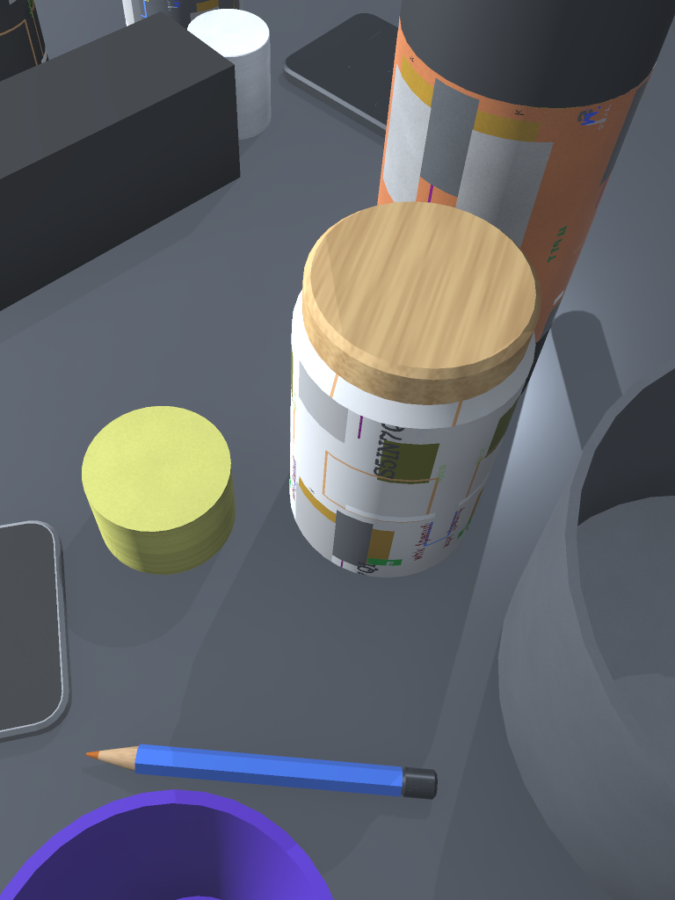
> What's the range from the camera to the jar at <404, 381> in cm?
21.8
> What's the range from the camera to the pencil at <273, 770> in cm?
27.1
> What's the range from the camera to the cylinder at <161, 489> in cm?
29.4
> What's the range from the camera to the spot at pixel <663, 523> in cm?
33.2
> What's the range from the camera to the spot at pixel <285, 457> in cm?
34.4
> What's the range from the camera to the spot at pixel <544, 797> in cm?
26.8
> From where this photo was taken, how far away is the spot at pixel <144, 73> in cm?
37.3
